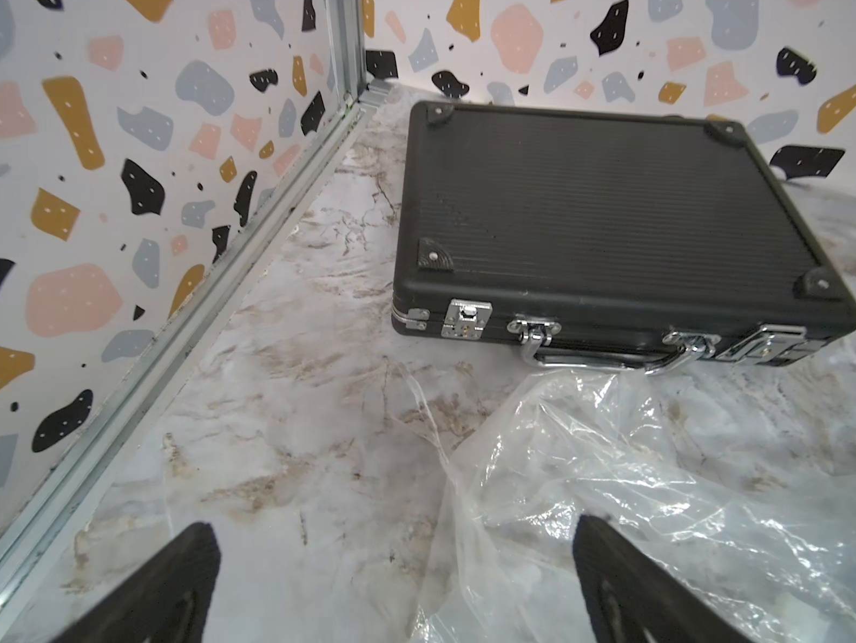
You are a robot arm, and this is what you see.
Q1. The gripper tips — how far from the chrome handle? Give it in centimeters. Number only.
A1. 24

